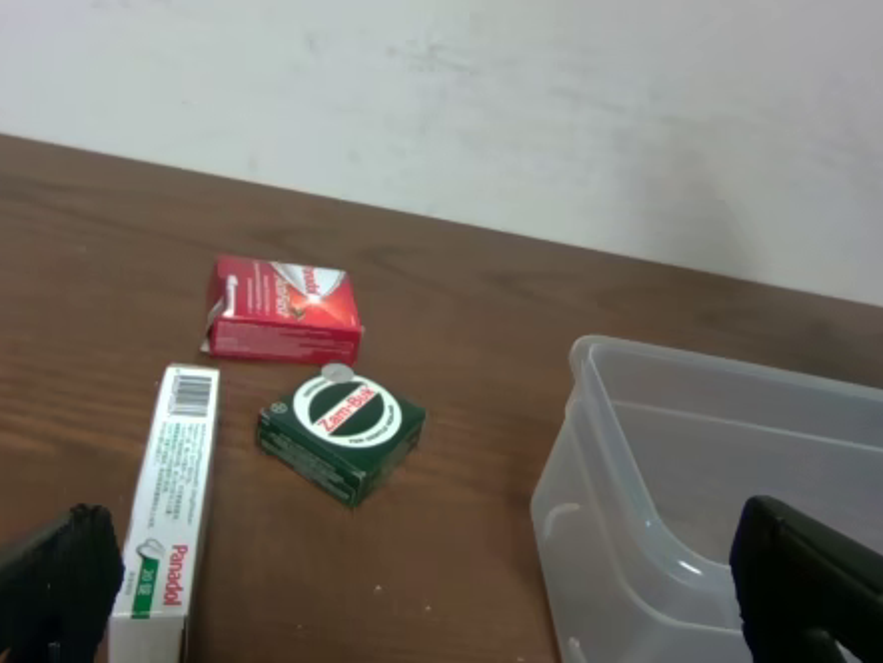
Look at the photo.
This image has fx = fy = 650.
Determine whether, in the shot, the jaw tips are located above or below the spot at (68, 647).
Above.
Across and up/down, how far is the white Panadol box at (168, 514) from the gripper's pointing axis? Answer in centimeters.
8.4 centimetres left / 9.2 centimetres down.
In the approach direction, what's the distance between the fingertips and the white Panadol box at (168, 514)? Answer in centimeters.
About 10.0 centimetres.
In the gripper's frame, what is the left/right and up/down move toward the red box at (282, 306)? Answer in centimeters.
7.6 centimetres left / 9.8 centimetres down.
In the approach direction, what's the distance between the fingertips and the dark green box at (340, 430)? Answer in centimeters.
About 18.9 centimetres.
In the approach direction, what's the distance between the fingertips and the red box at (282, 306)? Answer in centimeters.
About 27.5 centimetres.
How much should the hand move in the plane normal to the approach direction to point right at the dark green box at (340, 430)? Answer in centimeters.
3.4 centimetres left / 12.3 centimetres down.
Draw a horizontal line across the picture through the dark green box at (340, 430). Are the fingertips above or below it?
Below.
